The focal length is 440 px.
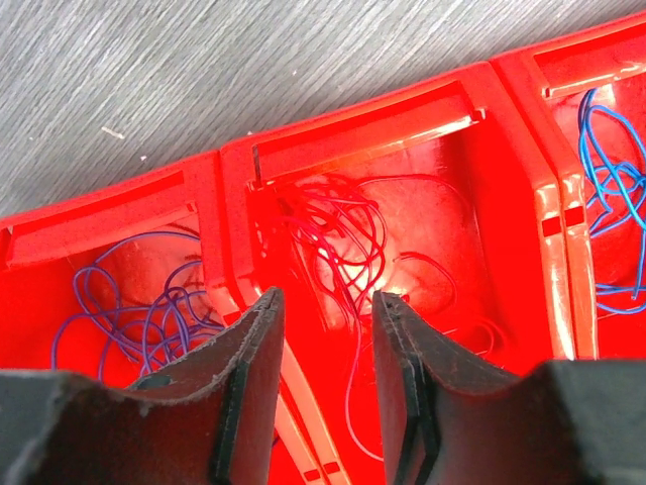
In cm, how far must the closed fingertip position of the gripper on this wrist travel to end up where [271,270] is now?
4.4

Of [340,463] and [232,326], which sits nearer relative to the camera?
[232,326]

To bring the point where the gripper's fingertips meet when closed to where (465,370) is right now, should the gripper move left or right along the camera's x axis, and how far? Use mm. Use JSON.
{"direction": "right", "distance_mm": 22}

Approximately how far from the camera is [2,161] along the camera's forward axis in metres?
0.23

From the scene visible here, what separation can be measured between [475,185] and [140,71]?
0.560ft

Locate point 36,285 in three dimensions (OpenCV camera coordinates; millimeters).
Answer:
(-137, 21, 214)

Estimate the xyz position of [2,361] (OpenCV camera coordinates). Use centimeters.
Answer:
(-13.5, 5.0, 18.8)

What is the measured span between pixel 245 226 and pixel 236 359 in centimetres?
9.3

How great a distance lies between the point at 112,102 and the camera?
8.42 inches

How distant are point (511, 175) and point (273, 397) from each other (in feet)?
0.39

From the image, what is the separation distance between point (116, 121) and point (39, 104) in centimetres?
3.6

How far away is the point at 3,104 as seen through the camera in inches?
8.44

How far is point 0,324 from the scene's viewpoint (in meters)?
0.19

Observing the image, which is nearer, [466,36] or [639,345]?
[466,36]

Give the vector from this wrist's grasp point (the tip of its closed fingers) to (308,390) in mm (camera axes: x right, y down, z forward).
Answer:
(-9, 42, 29)

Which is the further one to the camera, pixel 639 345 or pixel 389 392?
pixel 639 345

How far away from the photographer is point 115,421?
40 mm

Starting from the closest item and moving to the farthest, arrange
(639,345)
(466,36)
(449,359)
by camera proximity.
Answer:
(449,359), (466,36), (639,345)

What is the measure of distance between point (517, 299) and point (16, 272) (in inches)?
9.19

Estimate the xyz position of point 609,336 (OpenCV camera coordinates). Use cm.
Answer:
(16.0, 5.3, 23.5)

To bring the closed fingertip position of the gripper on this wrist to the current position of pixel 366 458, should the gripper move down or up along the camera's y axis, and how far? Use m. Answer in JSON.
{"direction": "down", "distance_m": 0.092}

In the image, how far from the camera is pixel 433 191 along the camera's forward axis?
8.96 inches

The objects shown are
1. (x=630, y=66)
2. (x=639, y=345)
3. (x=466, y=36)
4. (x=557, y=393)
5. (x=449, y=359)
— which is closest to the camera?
(x=557, y=393)

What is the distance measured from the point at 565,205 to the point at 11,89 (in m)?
0.25

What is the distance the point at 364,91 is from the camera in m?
0.21

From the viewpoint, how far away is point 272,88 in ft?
0.69

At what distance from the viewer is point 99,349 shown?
240 millimetres
